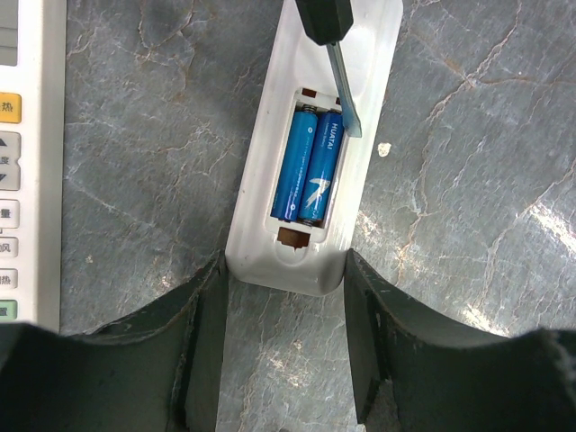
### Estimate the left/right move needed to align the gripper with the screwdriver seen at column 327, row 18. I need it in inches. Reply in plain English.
The off-center distance of the screwdriver seen at column 327, row 18 from the gripper centerline is 0.4 in right.

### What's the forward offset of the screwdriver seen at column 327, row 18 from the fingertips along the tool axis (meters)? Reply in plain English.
In the gripper's forward direction, the gap from the tips to the screwdriver seen at column 327, row 18 measures 0.015 m.

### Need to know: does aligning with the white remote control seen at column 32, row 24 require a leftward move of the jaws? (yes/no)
yes

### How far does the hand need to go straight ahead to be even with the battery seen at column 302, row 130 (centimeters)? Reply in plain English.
Counting only the direction the gripper points, the battery seen at column 302, row 130 is ahead of the jaw tips by 3.5 cm.

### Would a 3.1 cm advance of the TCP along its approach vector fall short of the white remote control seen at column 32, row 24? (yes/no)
yes

